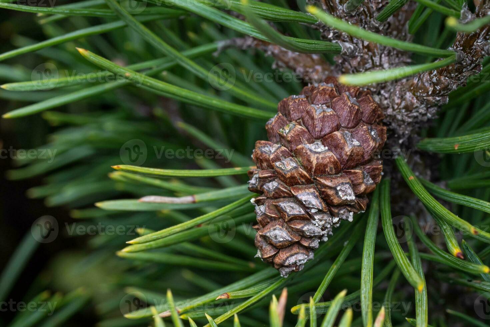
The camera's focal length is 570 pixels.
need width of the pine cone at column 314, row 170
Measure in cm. 2.9 cm
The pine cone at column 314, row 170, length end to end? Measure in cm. 4.5 cm
